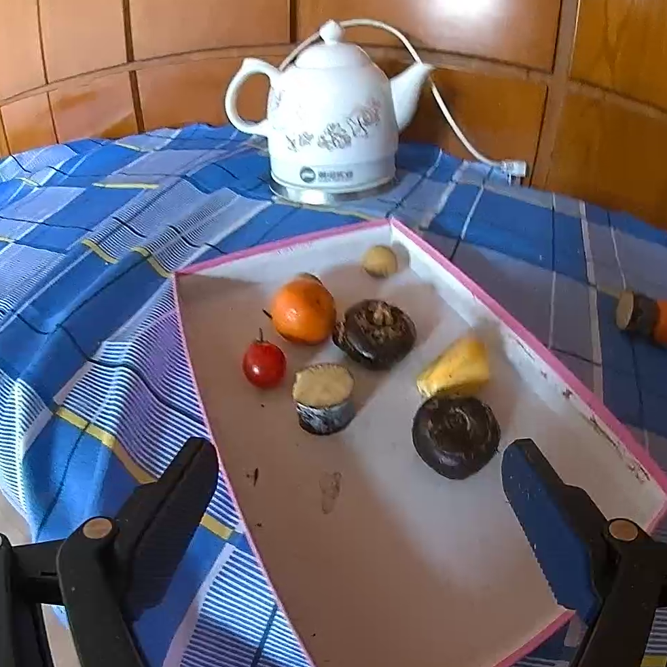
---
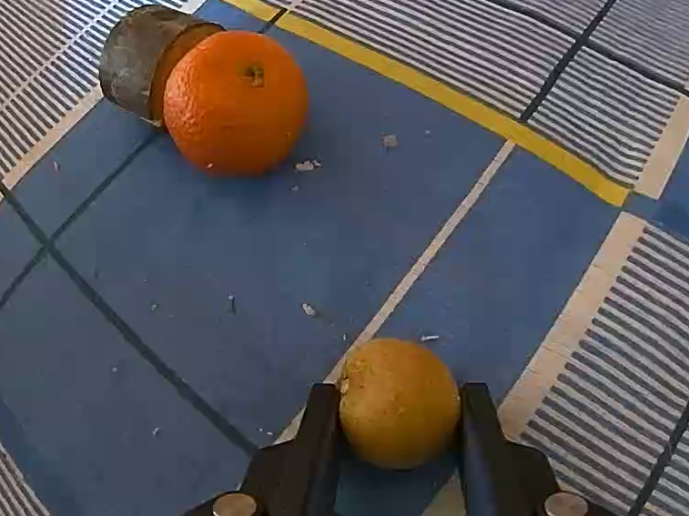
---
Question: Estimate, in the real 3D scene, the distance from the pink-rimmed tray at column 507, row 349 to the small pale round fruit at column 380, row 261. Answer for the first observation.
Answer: 11.5 cm.

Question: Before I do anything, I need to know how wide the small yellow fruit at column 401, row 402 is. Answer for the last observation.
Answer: 2.3 cm.

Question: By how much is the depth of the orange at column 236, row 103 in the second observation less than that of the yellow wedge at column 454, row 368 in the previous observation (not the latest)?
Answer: 9.2 cm.

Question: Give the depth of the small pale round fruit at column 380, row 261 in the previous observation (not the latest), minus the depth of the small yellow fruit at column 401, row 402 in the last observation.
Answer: 20.8 cm.

